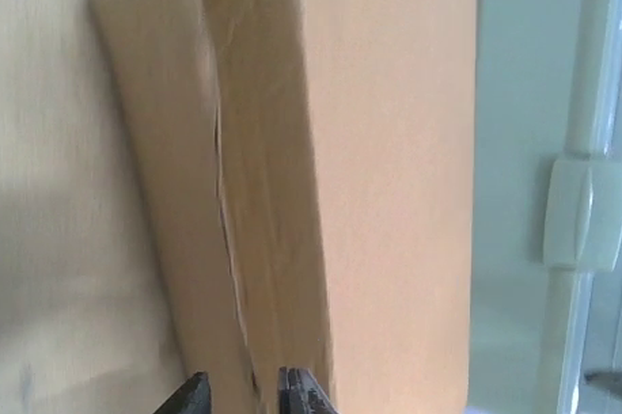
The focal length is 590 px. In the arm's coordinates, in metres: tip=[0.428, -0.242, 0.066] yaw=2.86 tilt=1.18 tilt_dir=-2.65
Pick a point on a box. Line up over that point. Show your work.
Box: pixel (292, 61)
Spot straight below the gripper: (99, 348)
Gap right in the picture ≈ 0.007 m
Gap up in the picture ≈ 0.077 m
Picture right, in the arm's axes = (cos(yaw), sin(yaw)) = (cos(2.86), sin(2.86)) = (-0.961, 0.278)
Picture up, in the arm's axes = (-sin(yaw), cos(yaw)) = (-0.278, -0.961)
Move = gap right × picture right + gap up × picture up = 0.007 × (-0.961, 0.278) + 0.077 × (-0.278, -0.961) = (-0.028, -0.072) m
New position = tip + move = (0.428, -0.242) + (-0.028, -0.072) = (0.400, -0.314) m
Length of the move = √((-0.028)² + (-0.072)²) = 0.077 m
Lined up already (within 0.02 m)? 0.077 ≥ 0.02, so no
